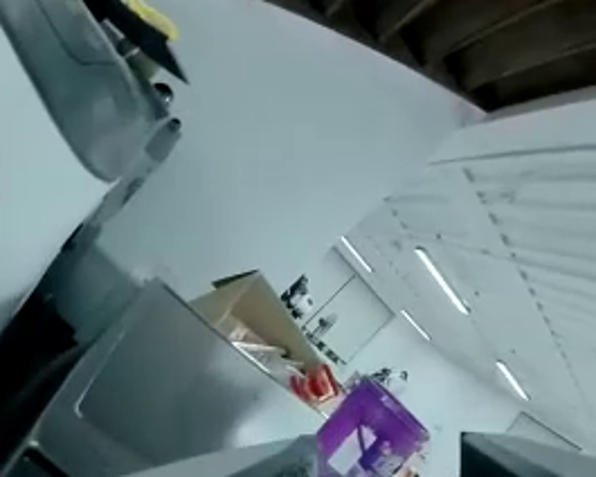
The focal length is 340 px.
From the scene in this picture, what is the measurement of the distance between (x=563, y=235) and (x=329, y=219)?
175.8cm

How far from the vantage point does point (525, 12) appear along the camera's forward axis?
94.5 cm

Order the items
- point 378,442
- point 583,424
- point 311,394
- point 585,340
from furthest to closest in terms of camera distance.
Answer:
point 583,424 > point 585,340 > point 311,394 > point 378,442

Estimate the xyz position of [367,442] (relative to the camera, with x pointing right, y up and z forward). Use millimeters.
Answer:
(94, -316, 466)

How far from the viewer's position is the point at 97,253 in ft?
5.132

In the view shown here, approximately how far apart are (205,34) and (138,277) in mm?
1073

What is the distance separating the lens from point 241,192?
1638 mm

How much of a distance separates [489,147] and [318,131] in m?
1.048

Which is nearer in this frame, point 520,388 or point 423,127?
point 423,127

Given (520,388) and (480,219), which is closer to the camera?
(480,219)

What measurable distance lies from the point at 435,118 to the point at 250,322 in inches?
57.45

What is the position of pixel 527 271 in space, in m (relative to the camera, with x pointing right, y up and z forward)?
(2.114, -0.283, 2.667)

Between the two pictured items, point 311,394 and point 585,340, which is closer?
point 311,394

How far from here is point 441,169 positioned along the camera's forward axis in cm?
258.0

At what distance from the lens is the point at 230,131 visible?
62.03 inches

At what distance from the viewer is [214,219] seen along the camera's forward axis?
1635mm

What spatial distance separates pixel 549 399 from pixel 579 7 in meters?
5.646

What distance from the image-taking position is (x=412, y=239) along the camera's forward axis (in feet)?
14.465

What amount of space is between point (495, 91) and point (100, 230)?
6.894ft

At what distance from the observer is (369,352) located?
7615mm

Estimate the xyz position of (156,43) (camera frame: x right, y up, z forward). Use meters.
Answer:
(-0.207, 0.267, 0.455)

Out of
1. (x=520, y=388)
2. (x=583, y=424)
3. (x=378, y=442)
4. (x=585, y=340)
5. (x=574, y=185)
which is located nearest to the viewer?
(x=378, y=442)

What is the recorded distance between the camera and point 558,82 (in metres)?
1.275
